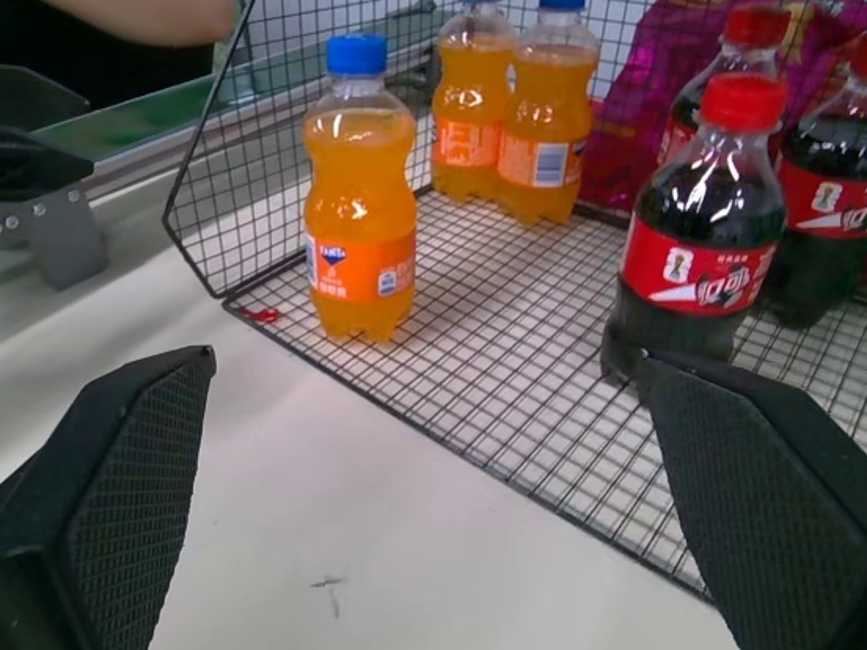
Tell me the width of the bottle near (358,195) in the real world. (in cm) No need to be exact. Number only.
5

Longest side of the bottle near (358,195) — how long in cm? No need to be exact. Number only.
15

